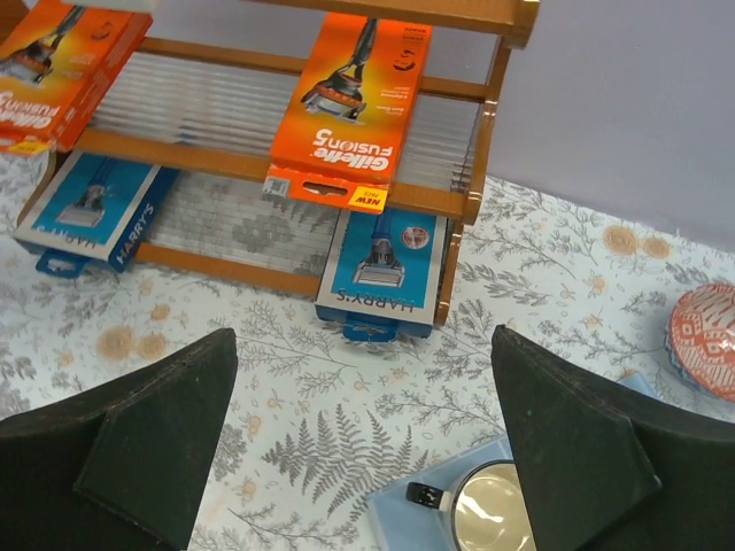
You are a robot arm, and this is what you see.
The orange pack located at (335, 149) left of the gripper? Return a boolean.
true
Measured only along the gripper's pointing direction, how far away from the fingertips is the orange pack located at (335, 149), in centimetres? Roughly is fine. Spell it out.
twenty-three centimetres
